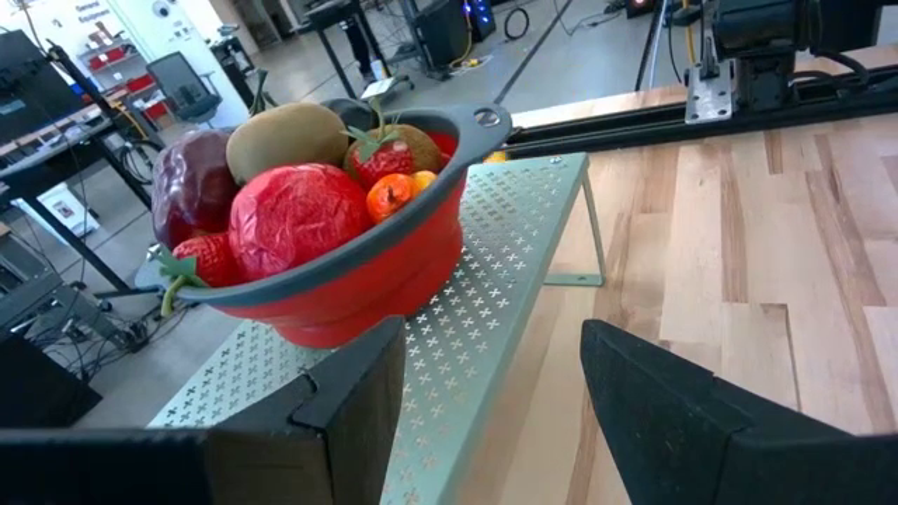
Prompt: Estimate the distance from the fingertips to the kiwi at x=291, y=135.
Response: The gap is 189 mm.

Prompt: In the gripper's frame, where vertically is the crinkled red ball at x=298, y=208 compared with the gripper's line of pointing?
Response: Move 4 mm up.

Prompt: The green stem at x=178, y=282 is on the left or the right of the end effector?
Response: Pretty sure it's left.

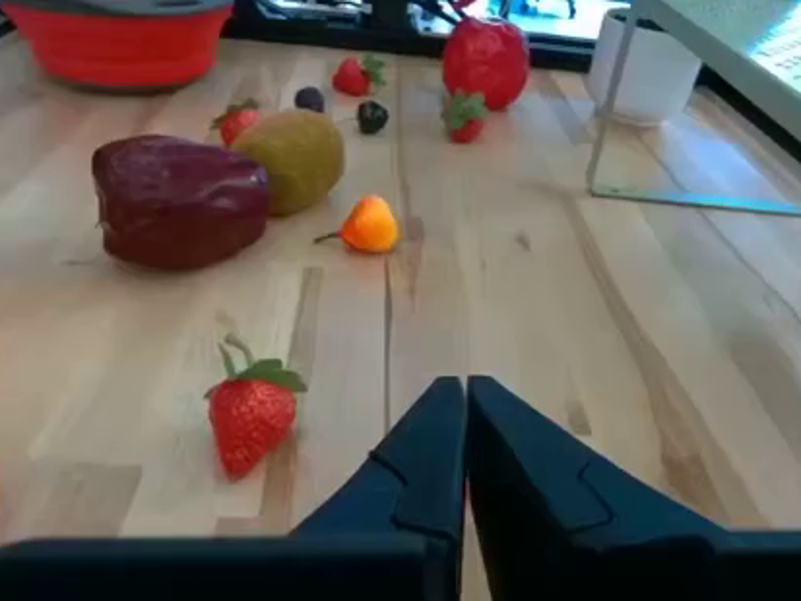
Prompt: Estimate the distance from the fingertips to the dark round fruit at x=371, y=113.
Response: The gap is 411 mm.

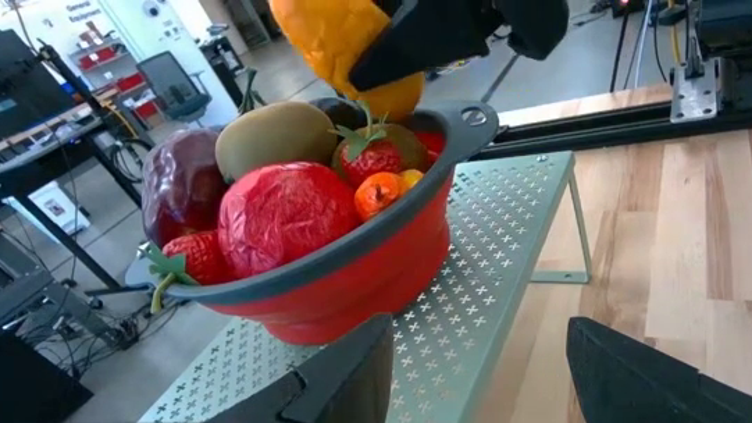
Prompt: Estimate the distance from the fingertips to the crinkled red ball at x=287, y=206.
Response: The gap is 140 mm.

